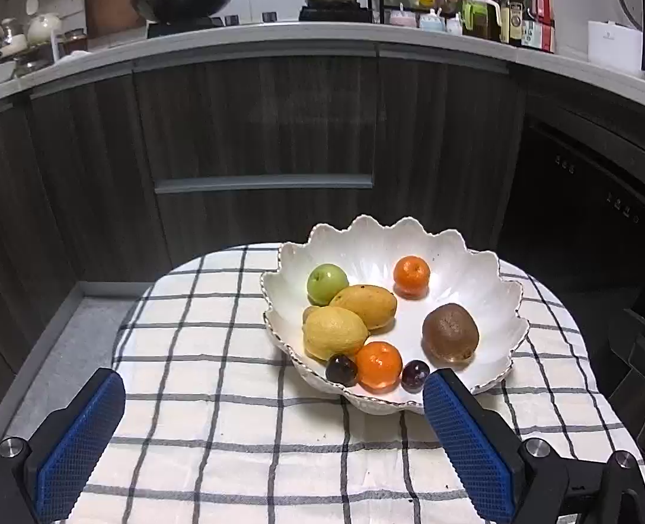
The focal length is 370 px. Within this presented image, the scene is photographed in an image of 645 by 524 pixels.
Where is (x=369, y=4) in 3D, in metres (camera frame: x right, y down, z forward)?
(0.205, -0.944, 1.095)

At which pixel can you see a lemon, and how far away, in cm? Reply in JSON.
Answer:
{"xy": [333, 332], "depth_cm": 33.9}

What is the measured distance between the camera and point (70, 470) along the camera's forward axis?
0.060 meters

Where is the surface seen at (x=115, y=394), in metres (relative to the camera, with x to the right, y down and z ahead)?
(-0.060, 0.040, 0.090)

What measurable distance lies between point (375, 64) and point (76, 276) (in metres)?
1.160

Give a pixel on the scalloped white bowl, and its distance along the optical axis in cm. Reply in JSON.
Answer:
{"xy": [501, 286], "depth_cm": 39.1}

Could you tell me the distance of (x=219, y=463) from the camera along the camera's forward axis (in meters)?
0.269

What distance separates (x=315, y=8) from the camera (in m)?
0.859

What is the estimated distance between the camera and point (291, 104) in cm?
81.7

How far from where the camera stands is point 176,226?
3.233ft

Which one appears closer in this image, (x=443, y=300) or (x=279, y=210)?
(x=443, y=300)

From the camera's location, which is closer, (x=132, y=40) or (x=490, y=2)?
(x=490, y=2)

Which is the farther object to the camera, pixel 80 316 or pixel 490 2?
pixel 80 316

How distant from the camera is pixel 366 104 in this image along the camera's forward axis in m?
0.824

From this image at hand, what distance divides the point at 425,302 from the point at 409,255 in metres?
0.070

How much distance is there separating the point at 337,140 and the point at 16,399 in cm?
114.2

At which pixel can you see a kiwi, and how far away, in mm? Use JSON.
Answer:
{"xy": [450, 332], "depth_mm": 344}

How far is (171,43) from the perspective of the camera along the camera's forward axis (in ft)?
2.240

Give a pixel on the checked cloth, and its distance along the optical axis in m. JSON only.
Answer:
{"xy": [249, 458], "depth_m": 0.278}

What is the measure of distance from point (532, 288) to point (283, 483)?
0.431 metres

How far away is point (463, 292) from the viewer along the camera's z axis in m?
0.435
